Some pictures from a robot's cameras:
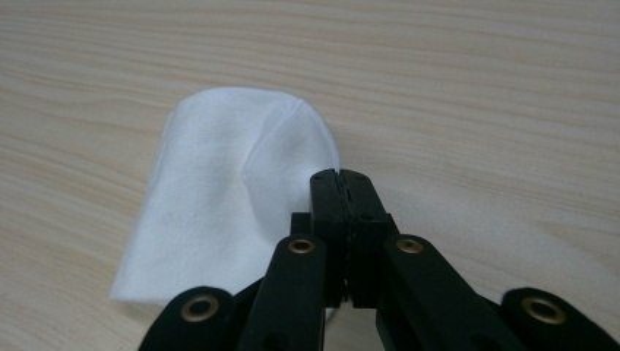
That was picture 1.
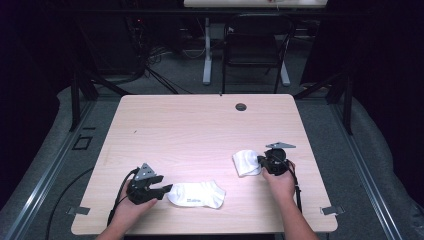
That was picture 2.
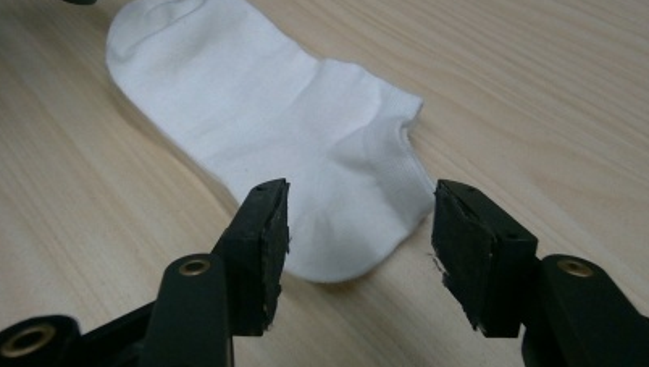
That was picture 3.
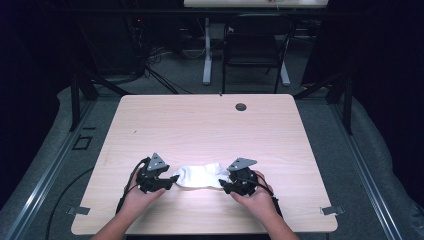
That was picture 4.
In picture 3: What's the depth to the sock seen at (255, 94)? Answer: Roughly 17 cm.
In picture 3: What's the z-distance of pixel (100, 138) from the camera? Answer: Pixel (100, 138) sits about 17 cm away.
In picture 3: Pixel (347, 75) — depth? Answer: Pixel (347, 75) sits about 16 cm away.
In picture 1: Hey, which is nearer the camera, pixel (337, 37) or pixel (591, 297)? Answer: Pixel (591, 297) is closer to the camera.
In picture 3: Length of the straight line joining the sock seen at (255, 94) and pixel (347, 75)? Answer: Around 5 cm, point to point.
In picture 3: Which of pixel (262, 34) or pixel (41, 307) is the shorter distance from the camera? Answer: I'd say pixel (41, 307).
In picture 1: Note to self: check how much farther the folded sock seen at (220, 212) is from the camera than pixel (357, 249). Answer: It's 4 cm deeper.
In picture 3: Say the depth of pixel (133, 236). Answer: 15 cm.
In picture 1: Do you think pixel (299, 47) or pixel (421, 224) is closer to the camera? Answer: Going with pixel (421, 224).
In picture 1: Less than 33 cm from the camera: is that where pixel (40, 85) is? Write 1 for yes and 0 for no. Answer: 1
